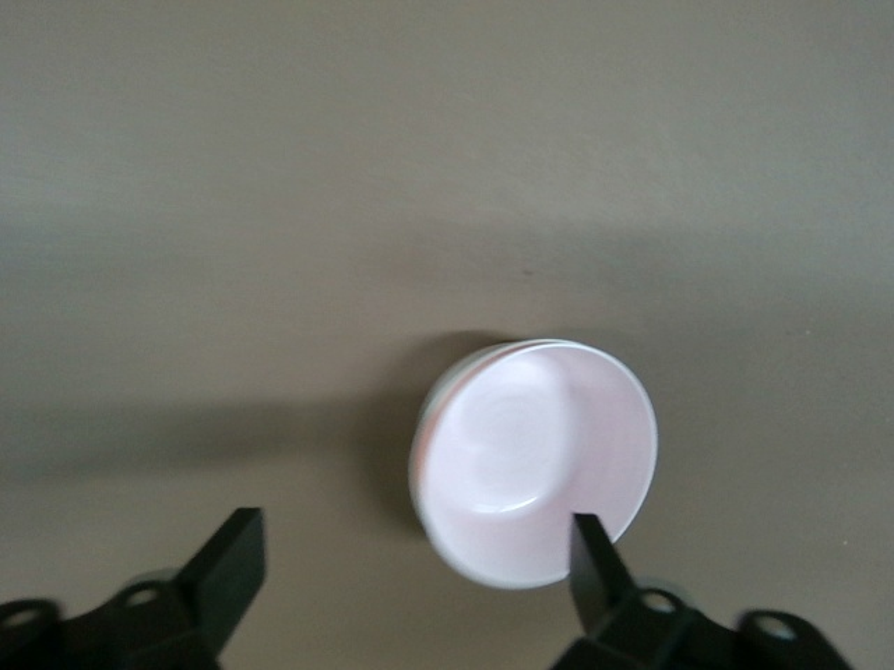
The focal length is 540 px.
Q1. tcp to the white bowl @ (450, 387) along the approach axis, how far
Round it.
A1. around 3 inches

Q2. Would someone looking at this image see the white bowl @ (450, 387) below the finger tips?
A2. no

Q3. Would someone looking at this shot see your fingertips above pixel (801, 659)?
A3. yes

